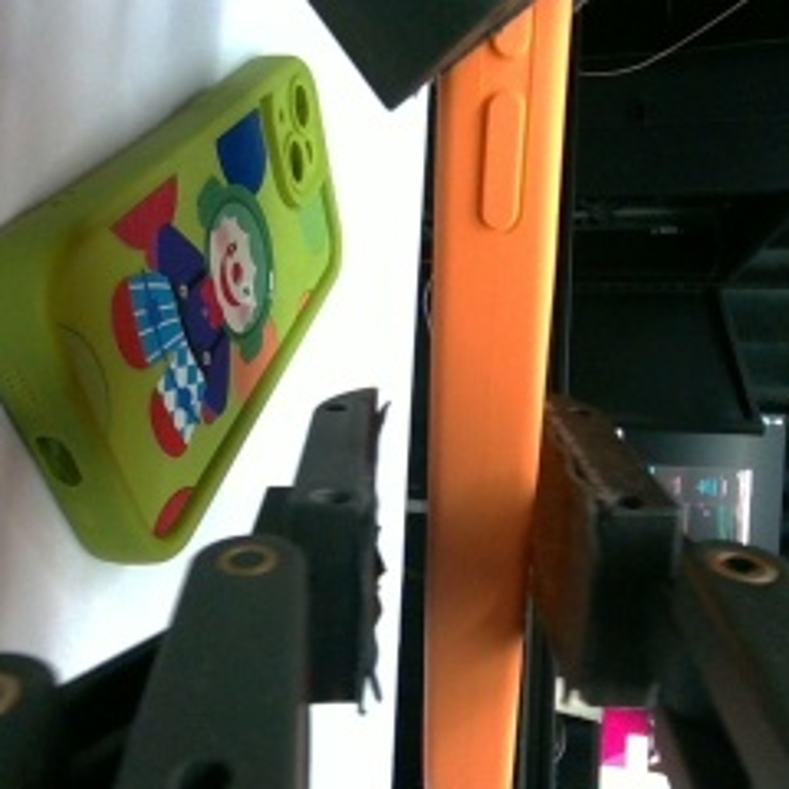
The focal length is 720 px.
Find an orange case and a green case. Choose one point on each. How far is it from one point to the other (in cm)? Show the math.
Orange case: at (501, 139), depth: about 8.1 cm
Green case: at (146, 287), depth: about 14.3 cm
Gap in the image plane: about 6.1 cm
Depth gap = 14.3 - 8.1 = 6.2 cm
Distance = sqrt(gap in the image plane^2 + depth gap^2) = sqrt(6.1^2 + 6.2^2) = 8.7 cm
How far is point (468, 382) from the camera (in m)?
0.076
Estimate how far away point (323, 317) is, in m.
0.279
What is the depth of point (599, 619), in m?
0.075
